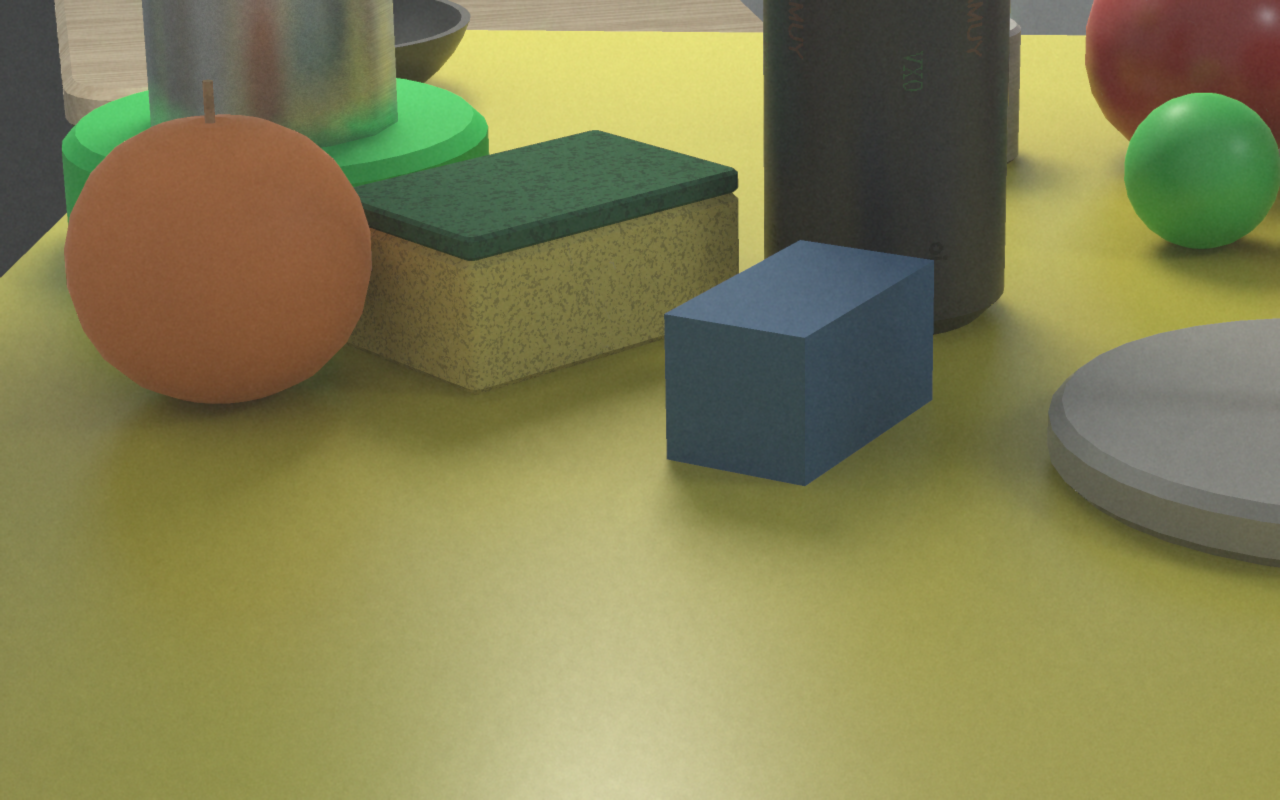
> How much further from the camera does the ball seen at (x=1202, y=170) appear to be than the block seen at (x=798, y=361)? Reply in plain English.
Along the optical axis, the ball seen at (x=1202, y=170) is offset behind the block seen at (x=798, y=361) by 14.9 centimeters.
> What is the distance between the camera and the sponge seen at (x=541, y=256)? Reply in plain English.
From the lens, the sponge seen at (x=541, y=256) is about 76.9 centimeters away.
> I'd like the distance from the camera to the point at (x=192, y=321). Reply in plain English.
Seen from the camera, the point at (x=192, y=321) lies at a depth of 73.1 centimeters.
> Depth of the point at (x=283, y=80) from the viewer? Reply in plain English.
In camera coordinates, the point at (x=283, y=80) has a depth of 84.7 centimeters.
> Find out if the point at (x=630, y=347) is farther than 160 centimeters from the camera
no
